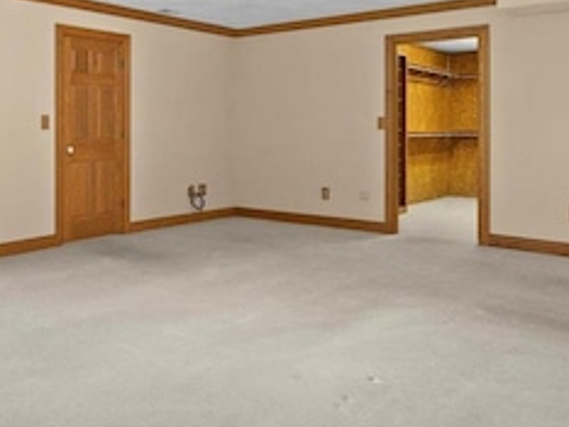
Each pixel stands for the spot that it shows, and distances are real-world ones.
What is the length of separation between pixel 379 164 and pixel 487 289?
251 cm

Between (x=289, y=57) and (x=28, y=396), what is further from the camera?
(x=289, y=57)

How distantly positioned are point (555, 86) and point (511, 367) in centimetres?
339

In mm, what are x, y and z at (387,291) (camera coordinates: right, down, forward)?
(606, 476, 4694)

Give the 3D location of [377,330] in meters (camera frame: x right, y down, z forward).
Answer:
(0.44, 0.59, 3.83)

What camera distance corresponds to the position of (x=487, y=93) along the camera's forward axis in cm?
637

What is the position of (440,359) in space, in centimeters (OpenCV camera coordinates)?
(67, 65, 342)

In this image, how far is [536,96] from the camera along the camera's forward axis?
6.11 meters

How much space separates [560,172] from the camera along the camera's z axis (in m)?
6.09

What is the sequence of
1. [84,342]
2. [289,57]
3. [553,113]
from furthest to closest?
[289,57] > [553,113] > [84,342]

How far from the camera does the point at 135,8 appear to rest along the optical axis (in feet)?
20.6

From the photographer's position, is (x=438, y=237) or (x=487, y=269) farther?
(x=438, y=237)

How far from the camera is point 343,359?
3.32m

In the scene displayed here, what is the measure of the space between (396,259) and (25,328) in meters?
3.21

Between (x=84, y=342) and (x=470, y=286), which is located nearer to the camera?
(x=84, y=342)

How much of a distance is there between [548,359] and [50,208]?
4.01 m

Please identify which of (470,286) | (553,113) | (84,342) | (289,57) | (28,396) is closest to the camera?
(28,396)

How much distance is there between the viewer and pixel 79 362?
305 cm

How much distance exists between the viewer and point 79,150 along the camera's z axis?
6.06m

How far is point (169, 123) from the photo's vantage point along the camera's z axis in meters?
7.13

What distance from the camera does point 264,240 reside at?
256 inches

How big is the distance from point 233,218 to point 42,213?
2740 millimetres

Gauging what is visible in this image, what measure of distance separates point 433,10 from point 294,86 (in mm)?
1684
